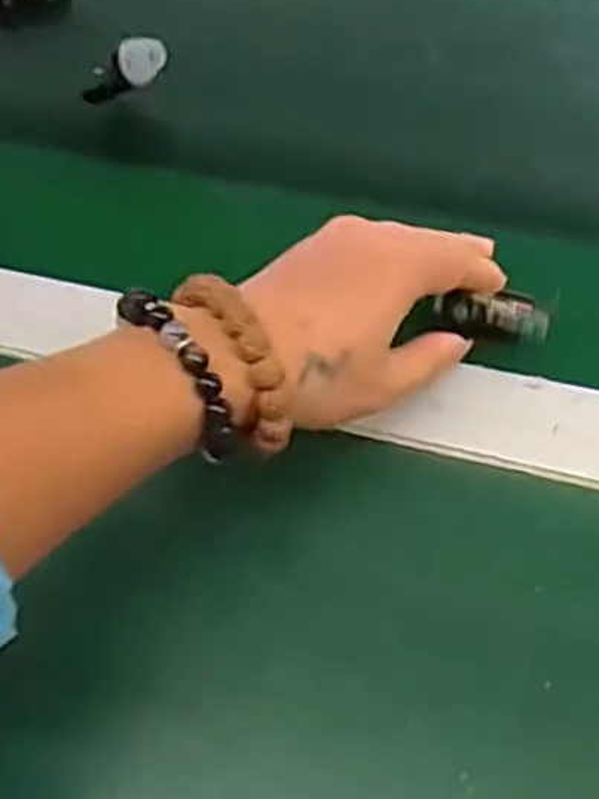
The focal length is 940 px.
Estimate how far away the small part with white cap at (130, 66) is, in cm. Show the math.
Edges: (154, 36), (92, 104)
Physical size ≈ 5.3 cm
Size in the image = √((154 − 92)² + (104 − 36)²) = 92 px
Depth = focal length × physical size ÷ size in the image = 940 × 5.3 ÷ 92 = 54.2 cm
